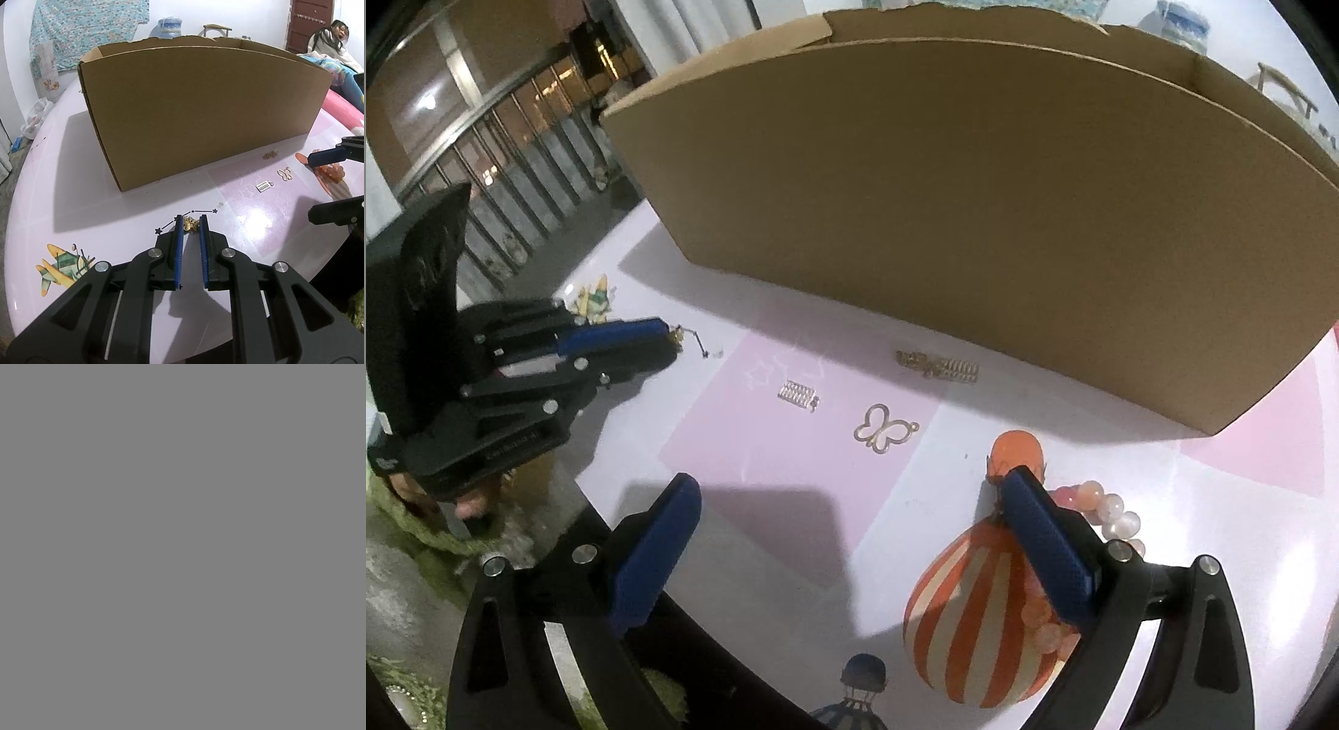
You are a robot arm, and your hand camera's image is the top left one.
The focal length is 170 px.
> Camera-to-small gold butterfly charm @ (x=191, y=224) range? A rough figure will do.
5 inches.
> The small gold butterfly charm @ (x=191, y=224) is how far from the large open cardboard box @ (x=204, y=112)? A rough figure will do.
3 inches.
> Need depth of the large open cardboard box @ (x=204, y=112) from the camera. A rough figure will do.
5 inches.
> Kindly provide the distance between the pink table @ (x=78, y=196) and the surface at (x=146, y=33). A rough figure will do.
80 inches.
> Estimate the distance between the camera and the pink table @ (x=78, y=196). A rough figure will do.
6 inches.
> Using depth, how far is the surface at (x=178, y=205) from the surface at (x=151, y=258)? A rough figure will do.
3 inches.
